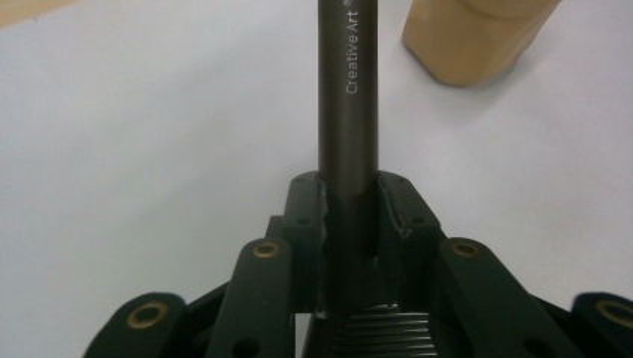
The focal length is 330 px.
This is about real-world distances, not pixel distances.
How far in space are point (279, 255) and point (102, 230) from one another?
0.144 metres

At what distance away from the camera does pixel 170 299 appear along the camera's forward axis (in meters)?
0.062

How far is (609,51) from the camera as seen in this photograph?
0.234 meters

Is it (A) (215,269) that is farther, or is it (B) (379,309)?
(A) (215,269)

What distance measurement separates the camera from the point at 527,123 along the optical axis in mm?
208

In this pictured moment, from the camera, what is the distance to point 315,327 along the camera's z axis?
0.081 m

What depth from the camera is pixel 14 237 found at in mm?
163

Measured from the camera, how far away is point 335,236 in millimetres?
84

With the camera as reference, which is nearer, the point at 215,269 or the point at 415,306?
the point at 415,306

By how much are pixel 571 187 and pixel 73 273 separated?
0.915 ft

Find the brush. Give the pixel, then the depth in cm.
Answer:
(348, 96), 7.9 cm

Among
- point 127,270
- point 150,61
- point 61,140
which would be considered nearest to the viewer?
point 127,270

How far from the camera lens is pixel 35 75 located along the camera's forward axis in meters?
0.195

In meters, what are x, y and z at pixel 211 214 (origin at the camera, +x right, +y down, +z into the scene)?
(-0.057, 0.019, 0.174)

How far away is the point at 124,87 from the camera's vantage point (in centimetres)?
19.7

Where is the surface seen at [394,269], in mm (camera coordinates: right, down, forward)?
(18, 21, 77)

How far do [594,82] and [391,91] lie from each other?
145 mm

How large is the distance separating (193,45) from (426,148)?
0.535 feet
